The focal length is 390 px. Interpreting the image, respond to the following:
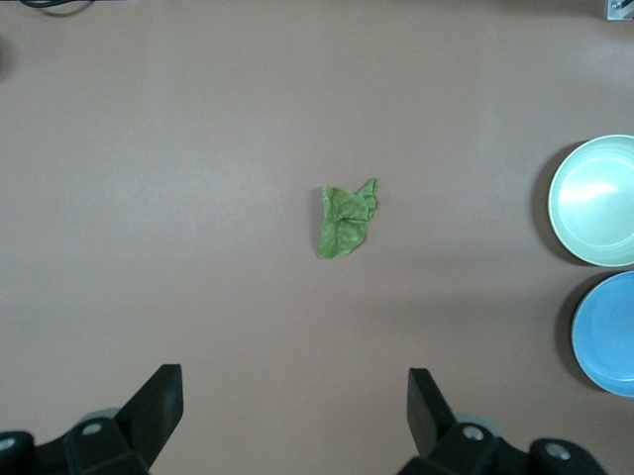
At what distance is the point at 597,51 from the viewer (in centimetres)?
58.7

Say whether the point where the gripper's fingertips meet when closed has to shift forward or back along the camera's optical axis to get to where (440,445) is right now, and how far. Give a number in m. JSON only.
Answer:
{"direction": "back", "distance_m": 0.064}

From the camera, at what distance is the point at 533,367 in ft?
1.998

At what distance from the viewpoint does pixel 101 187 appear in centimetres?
60.5

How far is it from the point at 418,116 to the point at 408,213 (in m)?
0.151

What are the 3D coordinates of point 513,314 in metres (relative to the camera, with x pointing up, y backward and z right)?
(-0.115, -0.606, 0.307)

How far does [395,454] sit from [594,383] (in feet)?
1.112

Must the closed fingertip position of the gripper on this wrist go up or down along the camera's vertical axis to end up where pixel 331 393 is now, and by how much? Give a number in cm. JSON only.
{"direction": "down", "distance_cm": 18.1}

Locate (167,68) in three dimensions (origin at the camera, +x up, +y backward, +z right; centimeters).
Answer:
(27.1, -59.6, -23.8)

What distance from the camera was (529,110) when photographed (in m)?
0.592

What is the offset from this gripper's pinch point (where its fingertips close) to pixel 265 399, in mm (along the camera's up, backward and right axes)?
(-192, -452, -77)

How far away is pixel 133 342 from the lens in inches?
24.21

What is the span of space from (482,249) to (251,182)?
14.93 inches

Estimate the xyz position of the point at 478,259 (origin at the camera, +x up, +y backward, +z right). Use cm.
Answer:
(-2.8, -60.3, 25.0)

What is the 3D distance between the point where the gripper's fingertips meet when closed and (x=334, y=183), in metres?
0.464

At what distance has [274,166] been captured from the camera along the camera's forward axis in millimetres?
601

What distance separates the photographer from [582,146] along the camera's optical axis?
22.30 inches

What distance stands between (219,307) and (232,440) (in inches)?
8.67

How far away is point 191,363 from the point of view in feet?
2.019

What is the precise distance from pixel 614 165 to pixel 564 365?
1.060ft

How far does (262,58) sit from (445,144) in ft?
1.033

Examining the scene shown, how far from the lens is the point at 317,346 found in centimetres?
61.2
